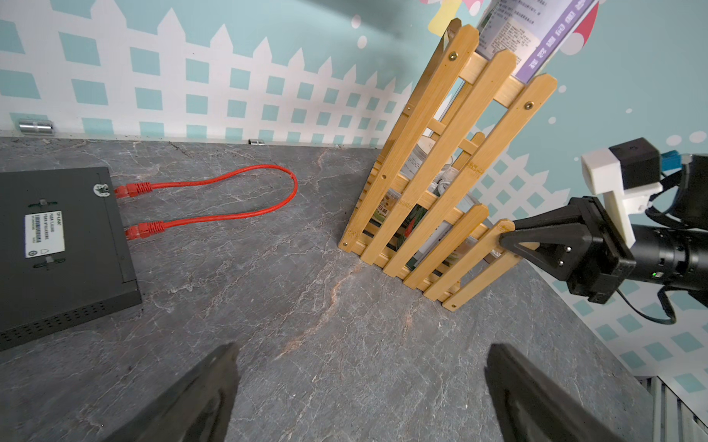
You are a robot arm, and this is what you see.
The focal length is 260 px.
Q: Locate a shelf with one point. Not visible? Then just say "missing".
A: [462, 187]
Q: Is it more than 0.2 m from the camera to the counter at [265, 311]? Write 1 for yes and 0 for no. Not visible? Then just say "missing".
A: 1
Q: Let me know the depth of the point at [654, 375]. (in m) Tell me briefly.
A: The range from the camera to the point at [654, 375] is 0.534 m.
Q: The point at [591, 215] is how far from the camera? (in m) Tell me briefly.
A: Along the camera's viewing axis, the point at [591, 215] is 0.275 m out.
